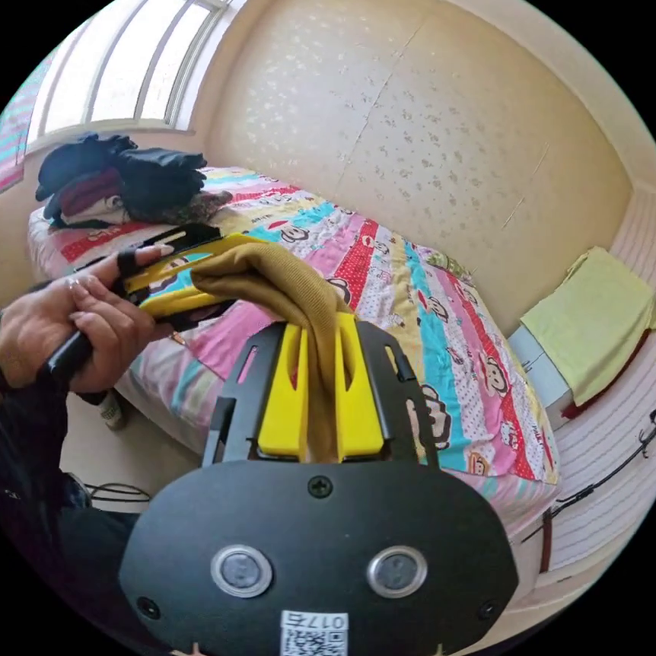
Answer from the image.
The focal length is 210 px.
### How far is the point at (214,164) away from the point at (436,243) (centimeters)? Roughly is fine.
221

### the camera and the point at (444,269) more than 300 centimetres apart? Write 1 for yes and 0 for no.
0

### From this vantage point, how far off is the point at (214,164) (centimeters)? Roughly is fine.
154

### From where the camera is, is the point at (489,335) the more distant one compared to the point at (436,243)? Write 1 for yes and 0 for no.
0

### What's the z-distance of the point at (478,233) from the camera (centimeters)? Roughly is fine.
141

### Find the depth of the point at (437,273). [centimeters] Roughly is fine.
130

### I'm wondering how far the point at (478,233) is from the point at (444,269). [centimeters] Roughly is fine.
52

